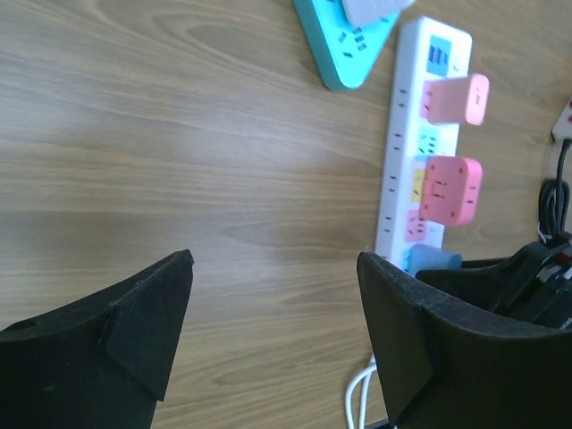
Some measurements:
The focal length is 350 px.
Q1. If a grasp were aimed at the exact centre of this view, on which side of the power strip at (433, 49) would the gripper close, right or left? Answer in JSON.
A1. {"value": "left"}

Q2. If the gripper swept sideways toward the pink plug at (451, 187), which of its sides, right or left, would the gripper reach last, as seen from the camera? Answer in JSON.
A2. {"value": "right"}

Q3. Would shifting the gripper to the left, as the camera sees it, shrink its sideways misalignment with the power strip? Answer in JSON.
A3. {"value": "no"}

